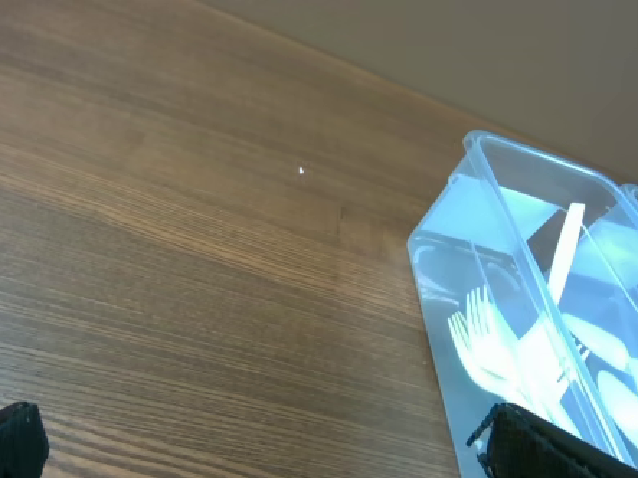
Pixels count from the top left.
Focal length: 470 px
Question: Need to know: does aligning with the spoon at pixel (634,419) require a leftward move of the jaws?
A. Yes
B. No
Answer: B.

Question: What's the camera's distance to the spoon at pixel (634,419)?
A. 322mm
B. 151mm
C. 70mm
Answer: A.

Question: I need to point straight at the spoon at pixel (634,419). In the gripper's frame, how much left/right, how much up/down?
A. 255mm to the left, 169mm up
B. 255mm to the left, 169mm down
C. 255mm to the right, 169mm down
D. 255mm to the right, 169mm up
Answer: C.

